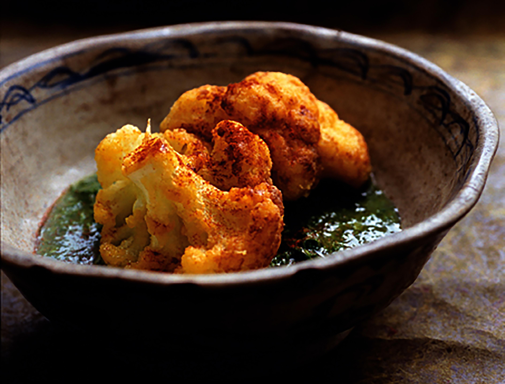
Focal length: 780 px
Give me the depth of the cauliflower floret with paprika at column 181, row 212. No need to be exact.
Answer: 0.21 metres.
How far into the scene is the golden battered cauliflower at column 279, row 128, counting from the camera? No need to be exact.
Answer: 0.25 metres.
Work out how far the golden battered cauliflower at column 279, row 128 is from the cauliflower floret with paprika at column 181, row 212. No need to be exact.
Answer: 0.05 metres.
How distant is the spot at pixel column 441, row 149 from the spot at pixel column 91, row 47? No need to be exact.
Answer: 0.13 metres.
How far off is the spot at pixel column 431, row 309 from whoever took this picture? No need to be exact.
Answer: 0.25 metres.
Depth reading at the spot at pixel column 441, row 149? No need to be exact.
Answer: 0.26 metres.
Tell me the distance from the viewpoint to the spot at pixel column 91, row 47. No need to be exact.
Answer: 0.29 metres.
